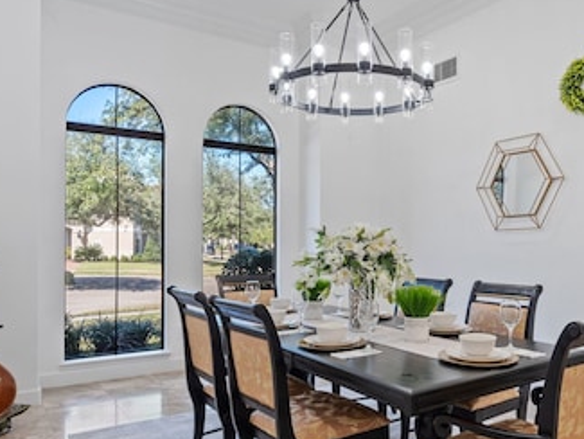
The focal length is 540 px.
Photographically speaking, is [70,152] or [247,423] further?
[70,152]

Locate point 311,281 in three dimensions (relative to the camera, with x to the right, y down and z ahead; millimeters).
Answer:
(125, 350, 2996)

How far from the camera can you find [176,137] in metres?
5.31

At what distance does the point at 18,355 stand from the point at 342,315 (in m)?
2.49

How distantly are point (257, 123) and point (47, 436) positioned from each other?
342cm

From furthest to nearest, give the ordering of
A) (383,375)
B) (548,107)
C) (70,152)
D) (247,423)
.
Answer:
(70,152) > (548,107) > (247,423) > (383,375)

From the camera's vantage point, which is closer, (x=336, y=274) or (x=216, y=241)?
(x=336, y=274)

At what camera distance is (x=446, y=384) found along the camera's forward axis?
1814 millimetres

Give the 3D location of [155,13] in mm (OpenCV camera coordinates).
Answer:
(-1200, -1870, 5246)

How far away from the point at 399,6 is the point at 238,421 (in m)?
4.21

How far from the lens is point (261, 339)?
7.16 ft

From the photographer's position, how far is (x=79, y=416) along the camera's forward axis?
3.97m

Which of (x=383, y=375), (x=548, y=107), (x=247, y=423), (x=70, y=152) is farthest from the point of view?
(x=70, y=152)

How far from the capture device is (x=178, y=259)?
5.27 m

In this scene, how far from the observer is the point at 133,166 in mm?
5239

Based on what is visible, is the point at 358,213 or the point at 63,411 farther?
the point at 358,213

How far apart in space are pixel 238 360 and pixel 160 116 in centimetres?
341

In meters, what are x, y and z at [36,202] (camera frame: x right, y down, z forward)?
(-1.84, -0.11, 4.32)

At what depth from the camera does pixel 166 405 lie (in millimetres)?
4138

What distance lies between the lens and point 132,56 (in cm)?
519

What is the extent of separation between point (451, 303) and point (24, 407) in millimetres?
3470

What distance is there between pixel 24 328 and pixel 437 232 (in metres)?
3.51

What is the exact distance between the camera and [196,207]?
17.6 feet
